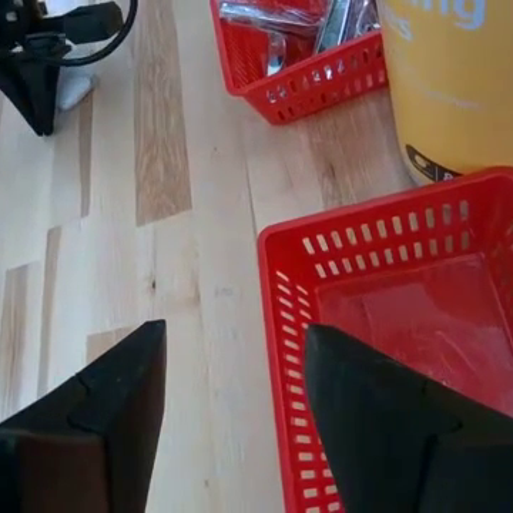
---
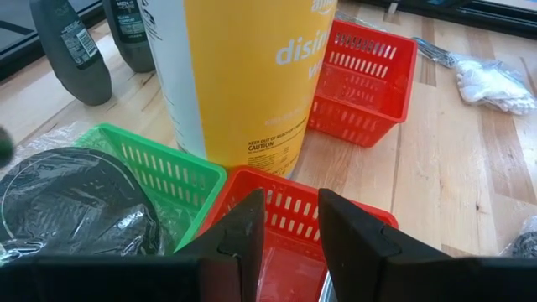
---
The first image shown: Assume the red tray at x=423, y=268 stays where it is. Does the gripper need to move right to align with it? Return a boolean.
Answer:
true
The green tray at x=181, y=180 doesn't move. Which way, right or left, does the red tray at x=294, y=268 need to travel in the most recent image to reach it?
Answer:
left
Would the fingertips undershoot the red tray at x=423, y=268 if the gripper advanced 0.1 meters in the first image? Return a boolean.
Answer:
true
